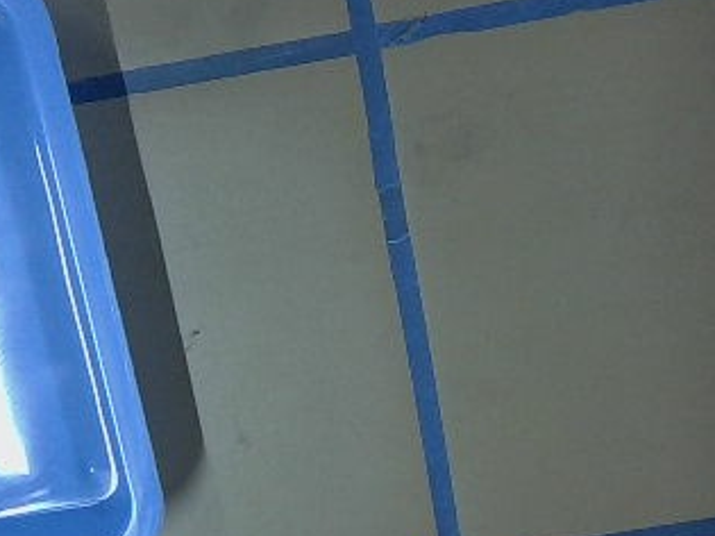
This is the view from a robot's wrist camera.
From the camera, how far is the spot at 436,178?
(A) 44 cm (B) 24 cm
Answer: (A) 44 cm
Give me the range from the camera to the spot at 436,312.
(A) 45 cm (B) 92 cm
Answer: (A) 45 cm
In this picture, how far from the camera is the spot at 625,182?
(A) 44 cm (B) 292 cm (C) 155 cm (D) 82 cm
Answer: (A) 44 cm
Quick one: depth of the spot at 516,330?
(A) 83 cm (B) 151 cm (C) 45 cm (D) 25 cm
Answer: (C) 45 cm
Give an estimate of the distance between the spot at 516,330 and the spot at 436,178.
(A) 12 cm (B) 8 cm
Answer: (B) 8 cm
